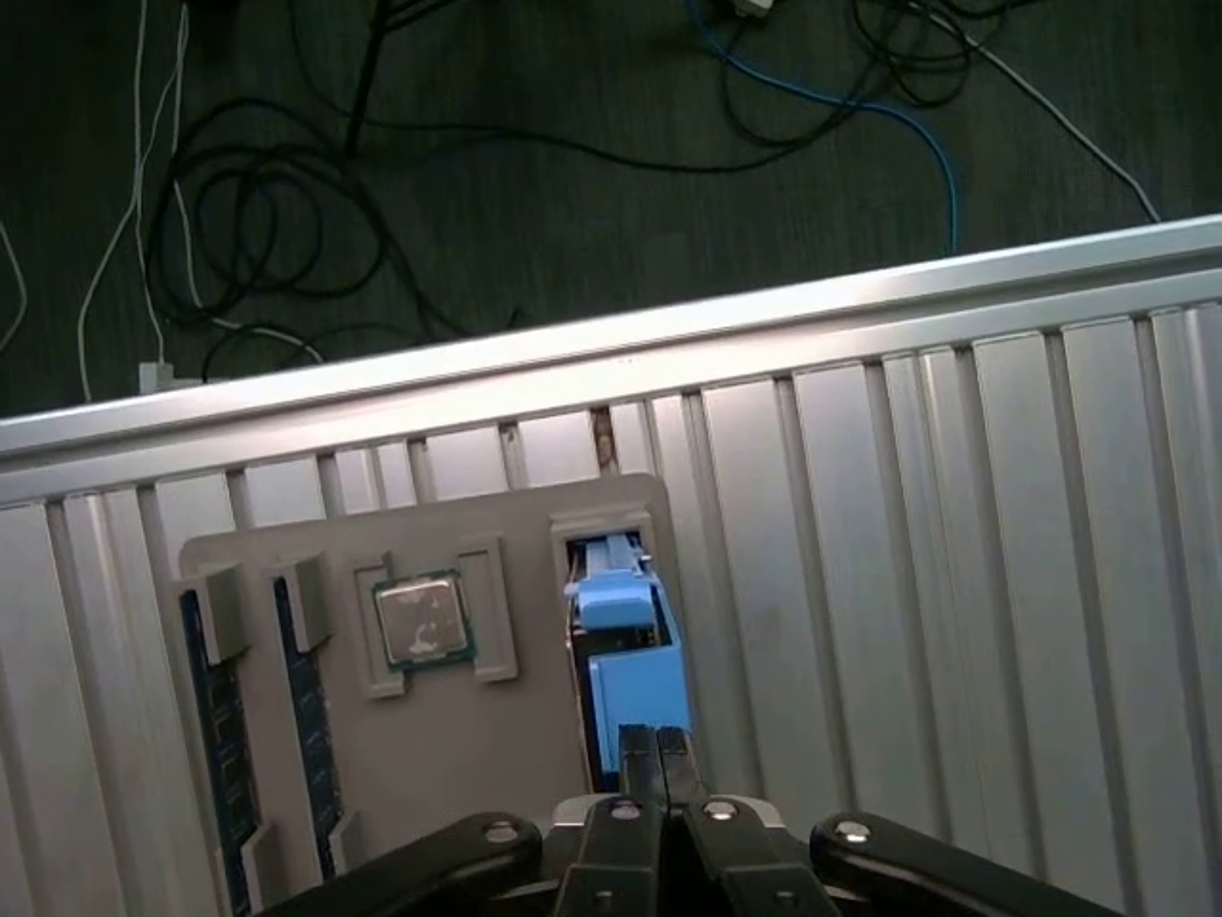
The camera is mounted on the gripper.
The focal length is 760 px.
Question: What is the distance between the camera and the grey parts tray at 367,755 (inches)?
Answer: 12.6 inches.

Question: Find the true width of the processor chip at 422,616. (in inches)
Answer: 1.4 inches.

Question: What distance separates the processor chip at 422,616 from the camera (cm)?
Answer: 30.6 centimeters.

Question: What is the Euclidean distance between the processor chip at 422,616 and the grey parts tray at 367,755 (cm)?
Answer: 7.0 centimeters.

